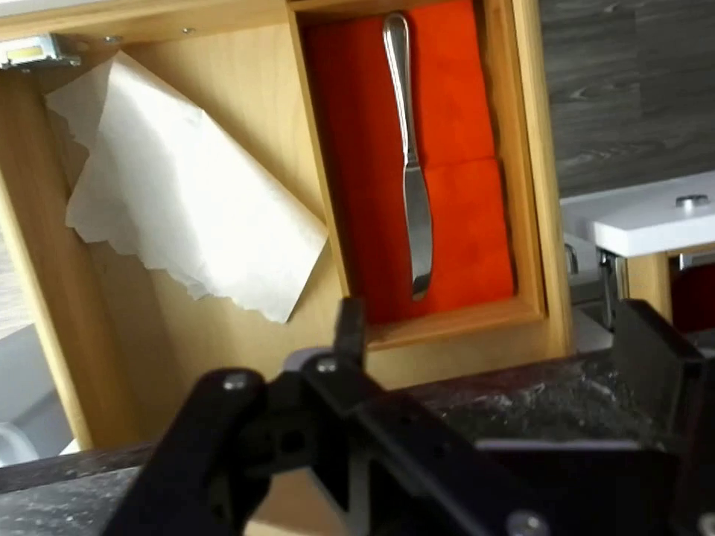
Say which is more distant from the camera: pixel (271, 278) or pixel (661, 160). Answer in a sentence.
In this photo, of pixel (271, 278) and pixel (661, 160), the more distant one is pixel (661, 160).
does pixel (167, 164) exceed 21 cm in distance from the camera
yes
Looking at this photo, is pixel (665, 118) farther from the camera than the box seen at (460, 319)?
yes
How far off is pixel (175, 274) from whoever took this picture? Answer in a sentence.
From the lens, pixel (175, 274) is about 47 cm away.
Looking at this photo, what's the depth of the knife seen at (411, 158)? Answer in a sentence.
The z-distance from the camera to the knife seen at (411, 158) is 44 cm.
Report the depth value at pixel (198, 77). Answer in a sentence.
Judging by eye, pixel (198, 77) is 44 cm from the camera.
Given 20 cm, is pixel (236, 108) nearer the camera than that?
no
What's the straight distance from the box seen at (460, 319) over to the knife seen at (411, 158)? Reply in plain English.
Straight-line distance, the box seen at (460, 319) to the knife seen at (411, 158): 14 cm.
